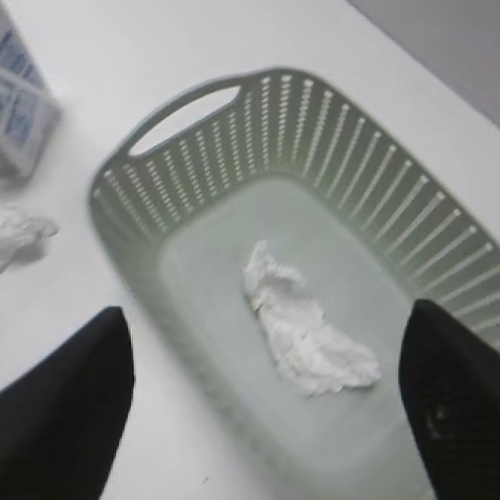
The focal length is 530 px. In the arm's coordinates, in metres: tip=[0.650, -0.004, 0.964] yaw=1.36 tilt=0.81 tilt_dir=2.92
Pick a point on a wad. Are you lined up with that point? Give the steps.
Wad: pixel (300, 327)
Where the gripper would land if it went straight down: (262, 408)
Error right in the image ≈ 0.021 m
Error up in the image ≈ 0.041 m
Image right, in the arm's axes = (cos(yaw), sin(yaw)) = (cos(1.36), sin(1.36)) = (0.209, 0.978)
Image up, in the arm's axes = (-sin(yaw), cos(yaw)) = (-0.978, 0.209)
Move = error right · image right + error up · image up = 0.021 · (0.209, 0.978) + 0.041 · (-0.978, 0.209) = (-0.036, 0.029) m
Goal = tip + move = (0.650, -0.004) + (-0.036, 0.029) = (0.614, 0.025) m
Distance to move = √((-0.036)² + 0.029²) = 0.046 m
Lined up (within 0.02 m)? 0.046 ≥ 0.02, so no
